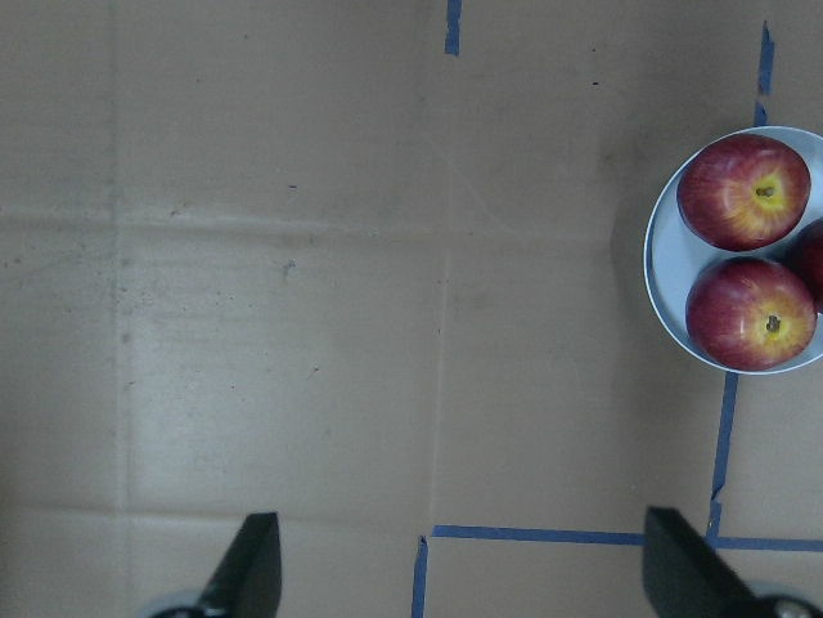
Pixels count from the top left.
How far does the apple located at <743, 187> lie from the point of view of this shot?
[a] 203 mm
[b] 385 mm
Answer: [b]
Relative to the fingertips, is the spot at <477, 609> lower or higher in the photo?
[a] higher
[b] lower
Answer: [b]
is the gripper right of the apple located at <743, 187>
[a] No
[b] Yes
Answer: [a]
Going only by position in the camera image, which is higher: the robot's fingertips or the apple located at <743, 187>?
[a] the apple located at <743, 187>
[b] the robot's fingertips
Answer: [a]
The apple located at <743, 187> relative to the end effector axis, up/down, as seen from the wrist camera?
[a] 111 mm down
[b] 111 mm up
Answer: [b]
